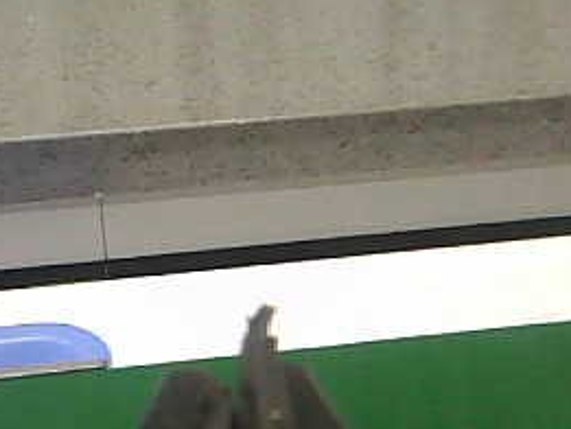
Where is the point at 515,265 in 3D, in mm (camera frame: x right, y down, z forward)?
(132, 29, 626)

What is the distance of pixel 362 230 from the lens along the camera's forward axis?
2.090ft

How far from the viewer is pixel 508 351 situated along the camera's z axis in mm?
441

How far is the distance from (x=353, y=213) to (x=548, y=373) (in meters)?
0.219

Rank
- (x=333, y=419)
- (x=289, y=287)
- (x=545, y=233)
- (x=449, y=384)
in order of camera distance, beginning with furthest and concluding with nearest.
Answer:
(x=545, y=233)
(x=289, y=287)
(x=449, y=384)
(x=333, y=419)

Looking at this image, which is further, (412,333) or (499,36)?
(499,36)

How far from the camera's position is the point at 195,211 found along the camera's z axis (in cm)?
60.6

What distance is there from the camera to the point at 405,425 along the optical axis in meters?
0.404

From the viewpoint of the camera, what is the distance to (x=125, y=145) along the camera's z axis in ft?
1.878

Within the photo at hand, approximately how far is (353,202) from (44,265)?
18.2 cm

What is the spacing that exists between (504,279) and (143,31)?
278 mm

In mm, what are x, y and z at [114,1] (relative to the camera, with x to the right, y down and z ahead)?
(-120, -151, 749)

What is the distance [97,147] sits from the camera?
57.0 centimetres

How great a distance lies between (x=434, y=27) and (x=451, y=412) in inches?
13.80

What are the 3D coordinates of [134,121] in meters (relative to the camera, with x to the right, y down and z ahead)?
(-0.082, -0.050, 0.577)

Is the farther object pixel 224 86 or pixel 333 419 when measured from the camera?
pixel 224 86

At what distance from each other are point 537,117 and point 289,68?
0.476 ft

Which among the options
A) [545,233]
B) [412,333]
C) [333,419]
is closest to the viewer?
[333,419]

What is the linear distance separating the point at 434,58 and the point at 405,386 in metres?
0.287

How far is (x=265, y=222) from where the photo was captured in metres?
0.621

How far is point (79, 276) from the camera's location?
621mm

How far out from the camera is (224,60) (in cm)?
65.3
